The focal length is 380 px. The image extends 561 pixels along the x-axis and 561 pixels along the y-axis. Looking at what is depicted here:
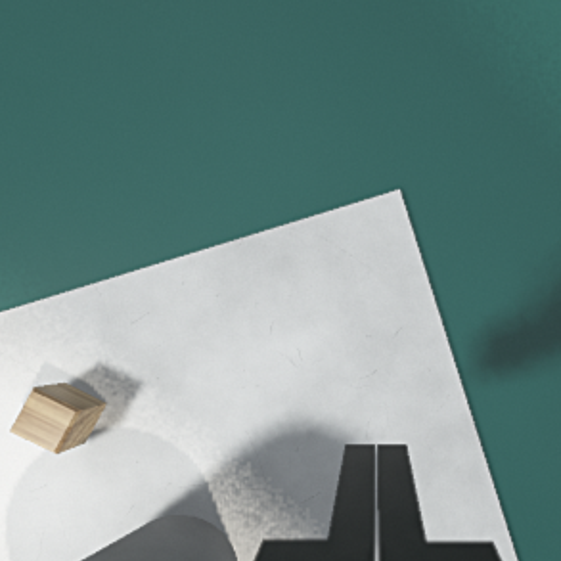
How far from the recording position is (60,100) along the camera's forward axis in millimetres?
247

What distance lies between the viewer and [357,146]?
0.22m

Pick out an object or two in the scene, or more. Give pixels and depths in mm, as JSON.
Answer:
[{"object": "block", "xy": [58, 418], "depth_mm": 192}]

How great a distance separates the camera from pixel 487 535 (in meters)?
0.17

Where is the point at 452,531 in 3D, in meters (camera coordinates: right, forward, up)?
(0.099, 0.173, -0.141)

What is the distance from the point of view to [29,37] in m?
0.25

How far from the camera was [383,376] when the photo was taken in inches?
7.67

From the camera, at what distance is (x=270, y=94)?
233 mm

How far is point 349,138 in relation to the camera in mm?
223

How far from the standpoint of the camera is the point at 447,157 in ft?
0.70
